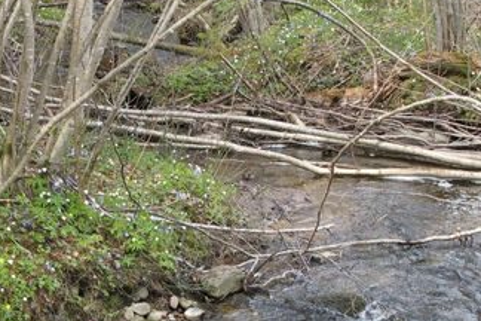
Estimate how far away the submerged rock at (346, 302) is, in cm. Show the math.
Opposite edges: (323, 296), (364, 309)
Physical size ≈ 35.4 cm
Size in pixels = sqrt((364 - 323)^2 + (309 - 296)^2) = 43 px
Focal length ≈ 860 px
Depth = focal length * physical size / size in pixels = 860 * 35.4 / 43 = 708.0 cm
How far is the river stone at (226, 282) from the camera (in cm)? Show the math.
Opposite edges: (199, 281), (245, 281)
Physical size ≈ 38.8 cm
Size in pixels = 245 - 199 = 46 px
Depth = focal length * physical size / size in pixels = 860 * 38.8 / 46 = 725.4 cm
